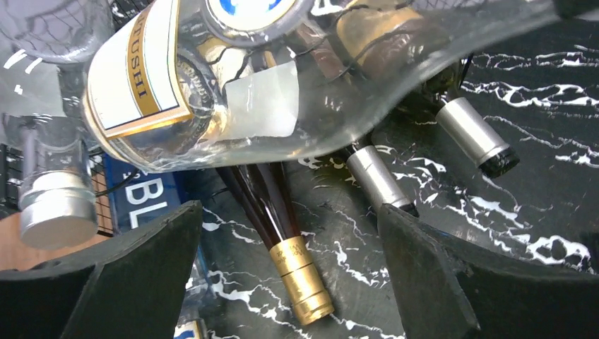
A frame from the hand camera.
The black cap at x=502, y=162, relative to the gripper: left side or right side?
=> right
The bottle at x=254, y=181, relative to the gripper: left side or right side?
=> left
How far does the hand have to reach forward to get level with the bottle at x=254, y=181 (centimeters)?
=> 8.1
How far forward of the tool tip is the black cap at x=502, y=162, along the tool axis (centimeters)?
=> 7.2
